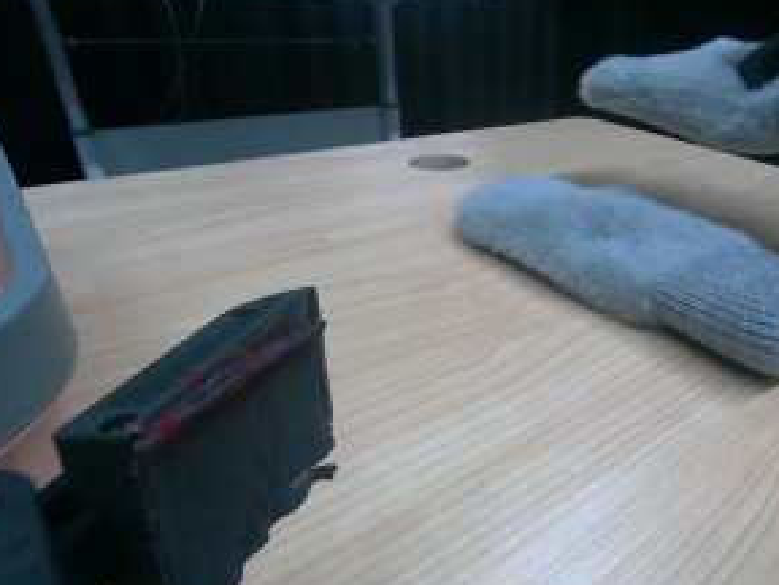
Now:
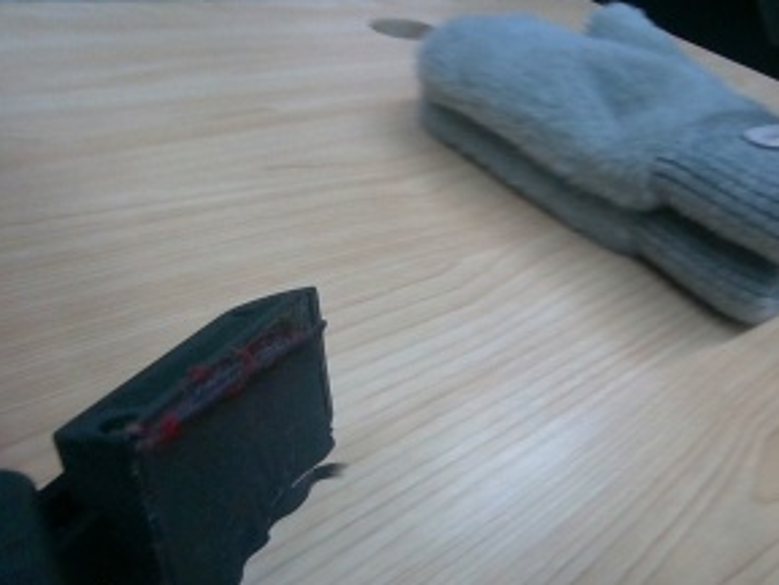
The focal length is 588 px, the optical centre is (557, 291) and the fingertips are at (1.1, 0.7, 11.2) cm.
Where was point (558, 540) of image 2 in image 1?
out of view
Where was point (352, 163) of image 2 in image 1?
[399, 276]
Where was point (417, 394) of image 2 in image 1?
[464, 466]
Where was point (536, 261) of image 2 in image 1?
[569, 343]
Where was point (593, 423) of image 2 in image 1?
[631, 482]
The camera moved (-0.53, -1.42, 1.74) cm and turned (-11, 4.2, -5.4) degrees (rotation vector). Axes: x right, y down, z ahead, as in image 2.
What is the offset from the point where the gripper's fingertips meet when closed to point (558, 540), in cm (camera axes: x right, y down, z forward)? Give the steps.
In image 1: out of view, so can't triangulate
Depth: about 14.0 cm
Right of the camera = (x - centre x) * depth / focal length = (558 - 557) * 14.0 / 588 = 0.0 cm
Down from the camera = (y - centre y) * depth / focal length = (540 - 291) * 14.0 / 588 = 5.9 cm
Offset = (right, down, depth) - fingertips = (0.0, 5.9, 14.0) - (1.1, 0.7, 11.2) = (-1.1, 5.2, 2.8) cm
Between the fingers? no
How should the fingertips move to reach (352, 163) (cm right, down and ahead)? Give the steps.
In image 1: (399, 276)
Lens distortion: small
Without the rotation = (399, 276) rotated by (11, -4.2, 5.4) degrees = (355, 142)
Parallax in y = 142 - 163 = -21 px
Pixels from centre = 142 - 291 = -149 px
Depth = (focal length * move down - pixels from centre * move ahead) / parallax = (588 * (-1.42) - (-149) * 1.74) / (-21) = (-834.96 - (-259.26)) / (-21) = -575.7 / (-21) = 27.4 cm
Right of the camera = (x - centre x) * depth / focal length = (352 - 557) * 27.4 / 588 = -9.6 cm
Down from the camera = (y - centre y) * depth / focal length = (163 - 291) * 27.4 / 588 = -6.0 cm
Offset = (right, down, depth) - fingertips = (-9.6, -6.0, 27.4) - (1.1, 0.7, 11.2) = (-10.7, -6.7, 16.2) cm
Between the fingers? no
